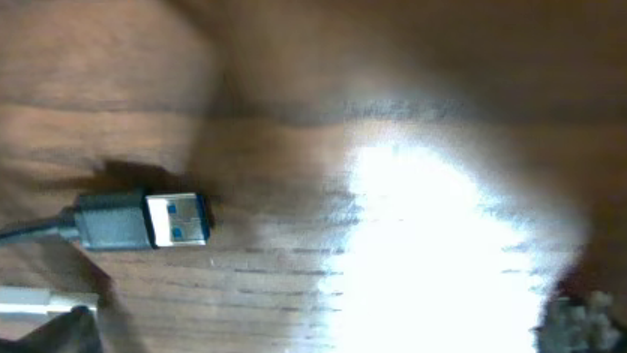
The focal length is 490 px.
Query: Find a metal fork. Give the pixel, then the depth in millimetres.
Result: no metal fork in this image
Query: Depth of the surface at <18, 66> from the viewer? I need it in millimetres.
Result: 116 millimeters
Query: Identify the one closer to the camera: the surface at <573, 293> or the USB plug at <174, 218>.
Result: the surface at <573, 293>
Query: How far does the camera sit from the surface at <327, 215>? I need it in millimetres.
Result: 104 millimeters
